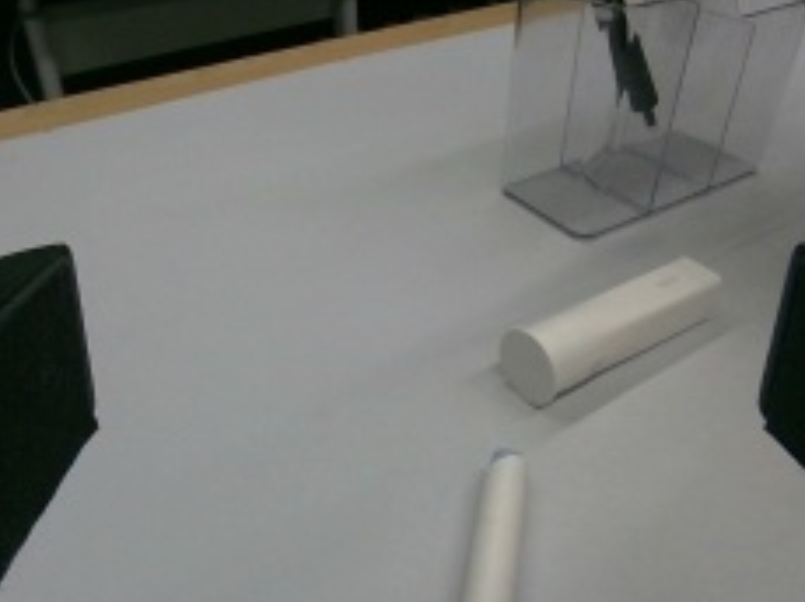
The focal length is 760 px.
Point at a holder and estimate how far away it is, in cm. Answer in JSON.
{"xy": [666, 82], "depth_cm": 31.3}
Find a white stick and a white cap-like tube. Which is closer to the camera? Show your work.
White stick: at (484, 589), depth ≈ 19.3 cm
White cap-like tube: at (607, 327), depth ≈ 26.1 cm
Comparison: 19.3 < 26.1
Closer to the camera: white stick
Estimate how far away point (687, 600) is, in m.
0.20
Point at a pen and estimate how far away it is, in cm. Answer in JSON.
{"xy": [617, 26], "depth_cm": 28.7}
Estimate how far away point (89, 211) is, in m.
0.37
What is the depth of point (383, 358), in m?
0.28
